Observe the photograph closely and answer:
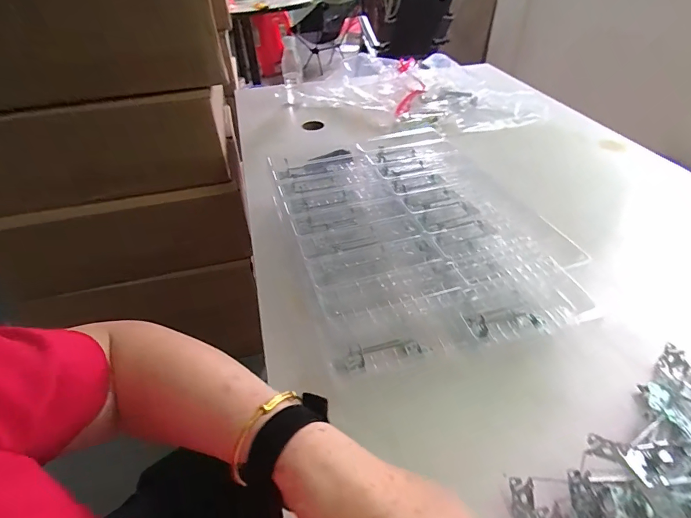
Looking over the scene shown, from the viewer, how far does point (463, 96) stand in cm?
108.3

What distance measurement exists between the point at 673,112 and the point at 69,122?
5.412 ft

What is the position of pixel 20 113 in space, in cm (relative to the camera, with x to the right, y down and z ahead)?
(-60.9, -27.2, 74.7)

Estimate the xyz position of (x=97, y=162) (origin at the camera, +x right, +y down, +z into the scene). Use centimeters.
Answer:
(-52.2, -20.4, 83.9)

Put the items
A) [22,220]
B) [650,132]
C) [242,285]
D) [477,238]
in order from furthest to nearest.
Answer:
1. [650,132]
2. [242,285]
3. [22,220]
4. [477,238]

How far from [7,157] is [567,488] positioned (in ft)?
3.480

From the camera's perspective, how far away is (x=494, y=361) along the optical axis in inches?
17.89

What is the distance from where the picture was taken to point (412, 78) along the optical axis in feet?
3.727

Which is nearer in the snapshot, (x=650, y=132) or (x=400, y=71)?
(x=400, y=71)

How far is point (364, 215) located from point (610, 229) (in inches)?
20.15

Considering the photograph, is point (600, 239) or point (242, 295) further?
point (242, 295)

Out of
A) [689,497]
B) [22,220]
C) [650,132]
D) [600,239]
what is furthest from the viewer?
[650,132]

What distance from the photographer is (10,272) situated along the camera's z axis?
0.951 metres

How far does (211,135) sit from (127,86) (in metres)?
0.173

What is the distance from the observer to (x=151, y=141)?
2.737 feet

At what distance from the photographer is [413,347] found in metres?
0.457

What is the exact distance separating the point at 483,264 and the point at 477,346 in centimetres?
11.5

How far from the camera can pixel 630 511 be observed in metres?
0.327

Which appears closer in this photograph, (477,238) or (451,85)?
(477,238)

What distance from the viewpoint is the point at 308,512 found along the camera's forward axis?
0.218 meters

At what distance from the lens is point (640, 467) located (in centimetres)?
35.5

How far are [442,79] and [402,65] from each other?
126 mm

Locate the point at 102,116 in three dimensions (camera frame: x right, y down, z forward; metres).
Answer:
(-0.462, -0.271, 0.757)
